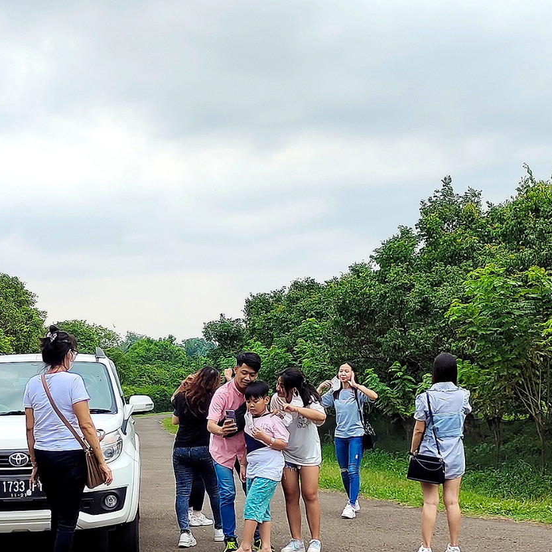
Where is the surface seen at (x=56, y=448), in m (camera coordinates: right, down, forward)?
(-1.63, 1.28, 6.39)

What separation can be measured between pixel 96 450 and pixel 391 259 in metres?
16.5

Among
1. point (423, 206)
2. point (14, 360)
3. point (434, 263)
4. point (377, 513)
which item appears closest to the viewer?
point (14, 360)

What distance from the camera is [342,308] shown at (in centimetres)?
2233

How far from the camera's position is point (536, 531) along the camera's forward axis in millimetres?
9981

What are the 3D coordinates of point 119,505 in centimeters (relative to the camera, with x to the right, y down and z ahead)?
(-135, 197, 747)

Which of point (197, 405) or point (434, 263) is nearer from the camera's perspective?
point (197, 405)

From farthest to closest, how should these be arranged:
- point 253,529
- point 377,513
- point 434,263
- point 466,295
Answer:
point 434,263 > point 466,295 > point 377,513 > point 253,529

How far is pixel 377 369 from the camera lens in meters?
21.9

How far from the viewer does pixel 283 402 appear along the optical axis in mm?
8037

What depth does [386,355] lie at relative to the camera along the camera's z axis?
831 inches

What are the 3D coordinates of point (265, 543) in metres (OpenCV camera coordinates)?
(-0.10, 2.42, 7.90)

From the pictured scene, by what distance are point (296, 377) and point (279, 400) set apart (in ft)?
0.87

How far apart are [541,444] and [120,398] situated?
9.47 meters

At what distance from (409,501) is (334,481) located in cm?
335

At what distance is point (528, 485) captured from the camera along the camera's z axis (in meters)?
14.4

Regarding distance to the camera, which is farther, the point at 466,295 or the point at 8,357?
the point at 466,295

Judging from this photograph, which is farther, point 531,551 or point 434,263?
point 434,263

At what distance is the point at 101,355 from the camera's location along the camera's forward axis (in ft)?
31.4

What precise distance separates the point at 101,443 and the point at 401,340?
13.5 m

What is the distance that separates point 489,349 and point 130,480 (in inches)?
343

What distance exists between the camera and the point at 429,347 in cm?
1964

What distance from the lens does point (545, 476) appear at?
585 inches
